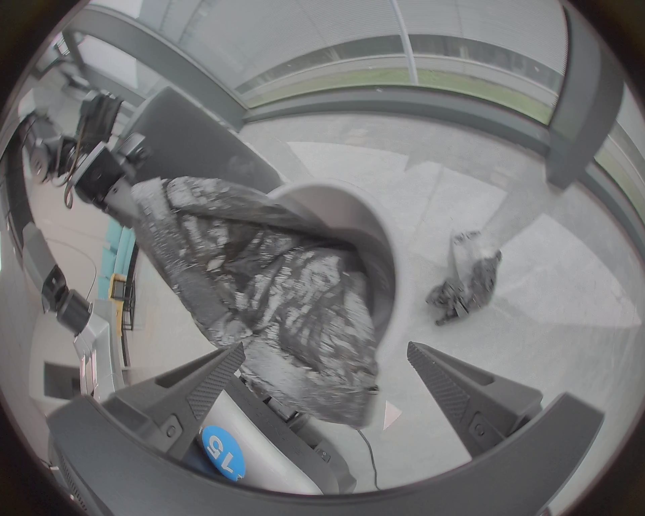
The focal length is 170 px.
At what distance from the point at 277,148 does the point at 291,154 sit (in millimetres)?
107

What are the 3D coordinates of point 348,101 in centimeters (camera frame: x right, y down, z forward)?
(8.3, -51.1, 44.1)

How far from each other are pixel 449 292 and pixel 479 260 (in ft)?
0.222

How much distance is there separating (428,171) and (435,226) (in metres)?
0.135

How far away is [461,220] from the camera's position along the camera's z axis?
0.933ft

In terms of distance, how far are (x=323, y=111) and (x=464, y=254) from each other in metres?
0.670

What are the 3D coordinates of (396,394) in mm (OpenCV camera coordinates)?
(149, 274, 277)

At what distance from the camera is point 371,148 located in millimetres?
413

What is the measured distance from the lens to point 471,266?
22.1 centimetres

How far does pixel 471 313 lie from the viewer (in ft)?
0.810

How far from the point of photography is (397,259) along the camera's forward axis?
0.126m

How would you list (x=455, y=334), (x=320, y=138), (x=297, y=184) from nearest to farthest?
(x=297, y=184) → (x=455, y=334) → (x=320, y=138)

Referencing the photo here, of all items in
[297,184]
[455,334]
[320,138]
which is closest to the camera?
[297,184]

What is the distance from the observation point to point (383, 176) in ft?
1.259

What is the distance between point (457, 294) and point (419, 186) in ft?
0.800

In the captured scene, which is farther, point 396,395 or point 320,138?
point 320,138

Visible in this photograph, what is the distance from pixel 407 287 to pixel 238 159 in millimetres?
416

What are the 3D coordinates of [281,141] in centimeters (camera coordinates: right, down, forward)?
(-16.7, -47.6, 61.3)

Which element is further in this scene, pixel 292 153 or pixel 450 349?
pixel 292 153

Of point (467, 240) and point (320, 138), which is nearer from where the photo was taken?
point (467, 240)

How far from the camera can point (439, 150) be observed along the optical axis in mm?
323

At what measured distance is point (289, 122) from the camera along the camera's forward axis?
2.035 feet

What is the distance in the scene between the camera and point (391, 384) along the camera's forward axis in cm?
28.8
